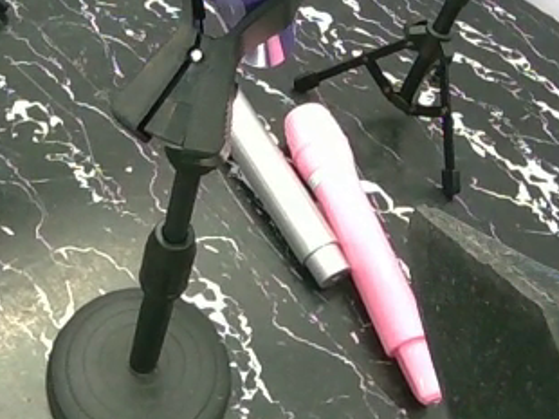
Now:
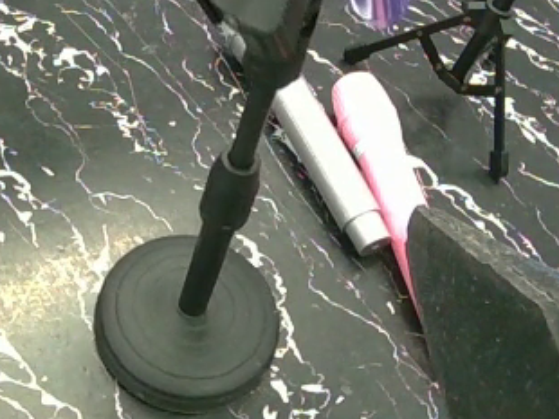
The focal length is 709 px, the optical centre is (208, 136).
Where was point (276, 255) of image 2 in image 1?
[240, 295]
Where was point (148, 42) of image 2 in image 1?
[100, 87]
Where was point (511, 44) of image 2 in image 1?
[456, 58]
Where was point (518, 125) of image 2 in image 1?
[468, 140]
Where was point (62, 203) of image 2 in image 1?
[23, 262]
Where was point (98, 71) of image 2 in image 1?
[51, 122]
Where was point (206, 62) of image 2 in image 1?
hidden
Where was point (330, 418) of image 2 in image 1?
out of view
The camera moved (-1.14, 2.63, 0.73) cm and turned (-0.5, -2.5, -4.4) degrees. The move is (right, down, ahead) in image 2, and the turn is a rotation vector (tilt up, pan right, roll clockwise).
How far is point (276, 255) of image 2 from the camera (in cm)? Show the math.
In image 1: (240, 295)
Lens distortion: small
Without the rotation = (240, 295) rotated by (0.5, 2.5, 4.4) degrees = (259, 292)
Shift in y = 292 - 255 = 37 px
Pixels from centre = 292 - 136 = 156 px
Depth = (focal length · move down - pixels from centre · move ahead) / shift = (709 · 2.63 - 156 · 0.73) / 37 = (1864.67 - 113.88) / 37 = 1750.79 / 37 = 47.3 cm
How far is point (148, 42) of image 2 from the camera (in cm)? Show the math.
In image 1: (100, 87)
Lens distortion: small
Without the rotation = (100, 87) rotated by (0.5, 2.5, 4.4) degrees = (136, 74)
Shift in y = 74 - 42 = 32 px
Pixels from centre = 74 - 136 = -62 px
Depth = (focal length · move down - pixels from centre · move ahead) / shift = (709 · 2.63 - (-62) · 0.73) / 32 = (1864.67 - (-45.26)) / 32 = 1909.93 / 32 = 59.7 cm
